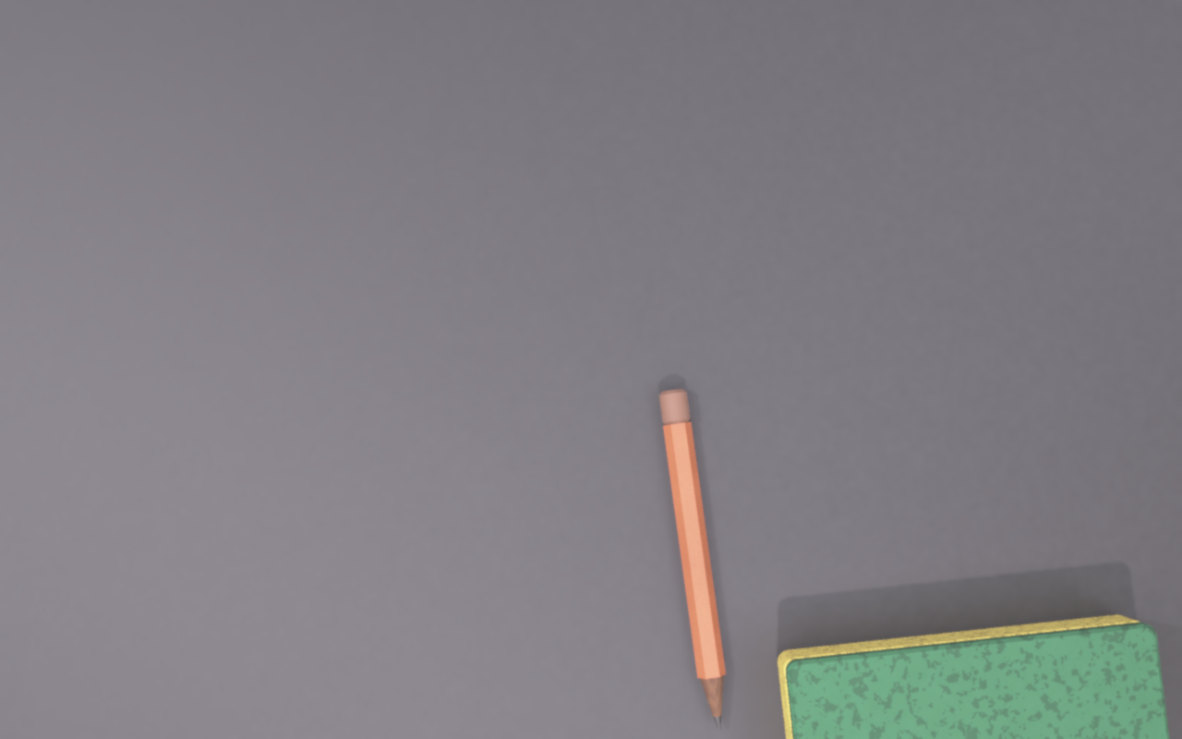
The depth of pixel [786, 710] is 16.6 in.
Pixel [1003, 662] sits 16.1 in from the camera.
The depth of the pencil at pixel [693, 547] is 16.9 in.
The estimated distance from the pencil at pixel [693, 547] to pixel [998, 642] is 3.5 in.
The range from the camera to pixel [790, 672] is 16.1 in.
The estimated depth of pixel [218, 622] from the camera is 17.1 in.
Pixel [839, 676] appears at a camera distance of 16.1 in.
